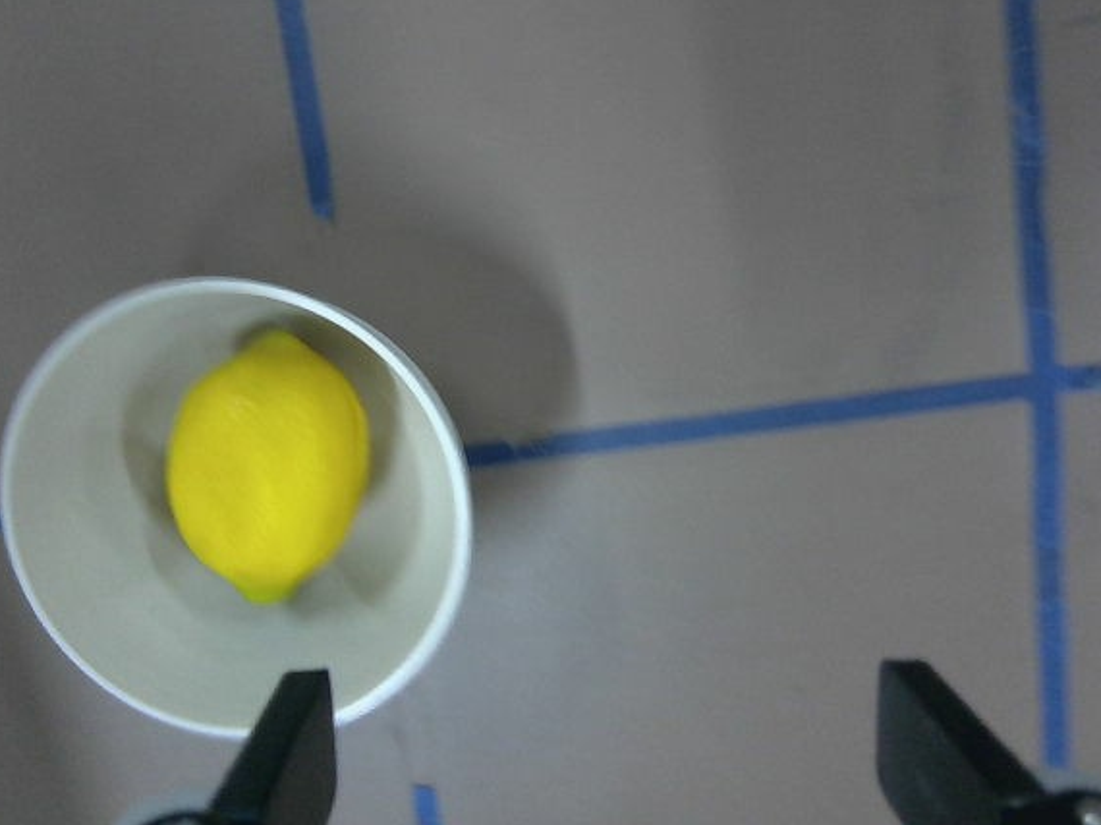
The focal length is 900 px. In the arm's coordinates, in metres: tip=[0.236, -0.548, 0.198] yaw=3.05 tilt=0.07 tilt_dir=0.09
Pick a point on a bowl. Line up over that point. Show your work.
Bowl: pixel (149, 623)
Spot straight below the gripper: (597, 445)
Gap right in the picture ≈ -0.161 m
Gap up in the picture ≈ -0.052 m
Picture right, in the arm's axes = (cos(yaw), sin(yaw)) = (cos(3.05), sin(3.05)) = (-0.996, 0.091)
Picture up, in the arm's axes = (-sin(yaw), cos(yaw)) = (-0.091, -0.996)
Move = gap right × picture right + gap up × picture up = -0.161 × (-0.996, 0.091) + (-0.052) × (-0.091, -0.996) = (0.165, 0.037) m
Target = tip + move = (0.236, -0.548) + (0.165, 0.037) = (0.401, -0.511) m
Distance to move = √(0.165² + 0.037²) = 0.169 m
Lined up already (within 0.02 m)? 0.169 ≥ 0.02, so no
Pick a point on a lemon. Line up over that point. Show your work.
Lemon: pixel (269, 449)
Spot straight below the gripper: (597, 445)
Gap right in the picture ≈ -0.112 m
Gap up in the picture ≈ 0.013 m
Picture right, in the arm's axes = (cos(yaw), sin(yaw)) = (cos(3.05), sin(3.05)) = (-0.996, 0.091)
Picture up, in the arm's axes = (-sin(yaw), cos(yaw)) = (-0.091, -0.996)
Move = gap right × picture right + gap up × picture up = -0.112 × (-0.996, 0.091) + 0.013 × (-0.091, -0.996) = (0.110, -0.023) m
Target = tip + move = (0.236, -0.548) + (0.110, -0.023) = (0.346, -0.571) m
Distance to move = √(0.110² + (-0.023)²) = 0.112 m
Lined up already (within 0.02 m)? 0.112 ≥ 0.02, so no
